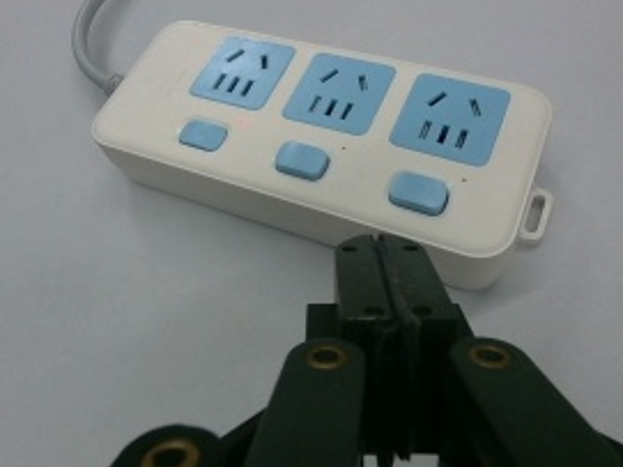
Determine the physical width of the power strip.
7.2 cm
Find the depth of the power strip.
17.1 cm
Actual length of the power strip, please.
17.4 cm
